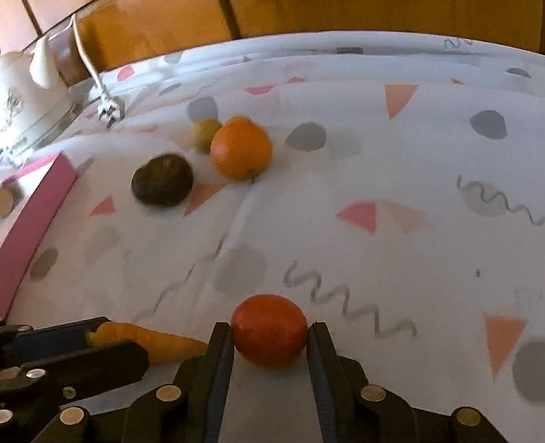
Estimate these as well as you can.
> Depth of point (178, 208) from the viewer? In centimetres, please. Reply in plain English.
Point (178, 208) lies at roughly 20.6cm from the camera.
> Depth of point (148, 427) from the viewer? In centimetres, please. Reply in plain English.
Point (148, 427) lies at roughly 6.1cm from the camera.
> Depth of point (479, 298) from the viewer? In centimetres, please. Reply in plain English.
Point (479, 298) lies at roughly 12.3cm from the camera.
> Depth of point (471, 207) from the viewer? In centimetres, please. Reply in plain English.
Point (471, 207) lies at roughly 15.9cm from the camera.
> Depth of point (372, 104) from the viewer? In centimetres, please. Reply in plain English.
Point (372, 104) lies at roughly 22.1cm from the camera.
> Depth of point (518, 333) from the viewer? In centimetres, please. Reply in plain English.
Point (518, 333) lies at roughly 10.6cm from the camera.
